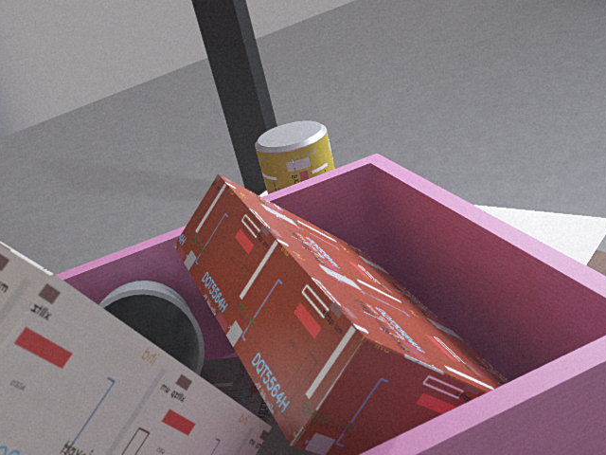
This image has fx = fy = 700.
Is the spot at (248, 280) farther from the camera than the spot at (544, 191)?
[a] No [b] Yes
=> a
Could you estimate how far the box @ (324, 327) is from the camera?
[a] 33.1 centimetres [b] 69.1 centimetres [c] 144.2 centimetres [d] 15.9 centimetres
=> a
Please determine whether the spot at (314, 193) is closer to the camera than the spot at (495, 450).
[a] No [b] Yes
=> a
Quick one: the spot at (216, 303) or the spot at (429, 246), which is farther out from the camera?
[a] the spot at (429, 246) [b] the spot at (216, 303)
=> a
Depth reading at the spot at (496, 288)?
[a] 173.5 centimetres [b] 88.5 centimetres [c] 45.1 centimetres
=> c
